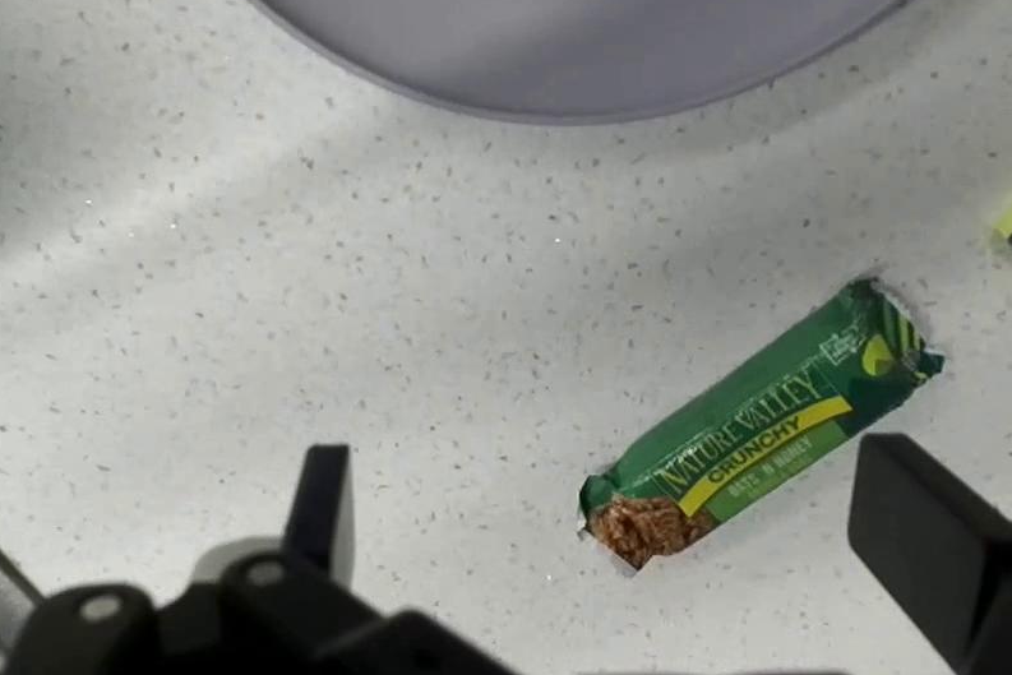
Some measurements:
[request] width of the green wrapper @ [848, 360], in mm?
[reply] about 40 mm
[request] What's the biggest dimension of the green wrapper @ [848, 360], in mm?
[reply] about 129 mm
